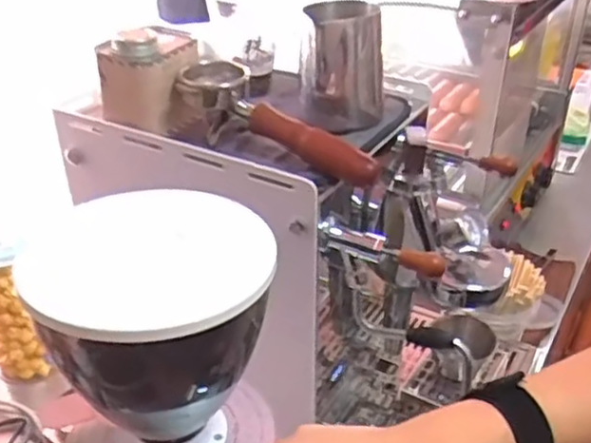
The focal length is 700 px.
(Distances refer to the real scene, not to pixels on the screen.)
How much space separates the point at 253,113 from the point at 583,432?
1.361 ft

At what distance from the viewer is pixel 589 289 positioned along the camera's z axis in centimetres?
199.2

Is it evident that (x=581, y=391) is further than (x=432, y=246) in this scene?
No

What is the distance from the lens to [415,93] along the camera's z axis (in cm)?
77.6

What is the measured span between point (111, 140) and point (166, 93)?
8.0cm

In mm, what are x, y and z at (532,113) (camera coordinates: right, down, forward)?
(447, -202, 1334)

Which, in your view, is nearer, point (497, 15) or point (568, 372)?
point (568, 372)

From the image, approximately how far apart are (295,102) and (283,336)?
245 millimetres

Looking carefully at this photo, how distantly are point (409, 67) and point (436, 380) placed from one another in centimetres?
87.2

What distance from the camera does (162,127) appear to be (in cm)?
67.9

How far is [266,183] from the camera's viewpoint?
621 millimetres

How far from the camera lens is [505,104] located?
4.277 feet

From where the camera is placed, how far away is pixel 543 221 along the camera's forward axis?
140.3 cm

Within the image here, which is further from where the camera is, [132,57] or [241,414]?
[132,57]

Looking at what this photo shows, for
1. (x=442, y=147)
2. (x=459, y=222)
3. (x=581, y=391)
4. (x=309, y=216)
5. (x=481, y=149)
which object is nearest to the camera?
(x=581, y=391)

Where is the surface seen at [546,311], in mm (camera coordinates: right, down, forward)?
(390, 139, 1075)

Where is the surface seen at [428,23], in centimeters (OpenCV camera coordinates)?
(24.9, -36.7, 133.3)

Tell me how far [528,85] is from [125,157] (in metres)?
0.846

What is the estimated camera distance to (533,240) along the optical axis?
1.409 meters

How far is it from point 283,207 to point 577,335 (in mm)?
1687

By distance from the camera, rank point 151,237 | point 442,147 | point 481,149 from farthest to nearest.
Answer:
point 481,149 → point 442,147 → point 151,237

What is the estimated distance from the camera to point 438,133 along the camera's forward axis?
1.227 metres

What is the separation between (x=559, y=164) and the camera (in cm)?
150.1
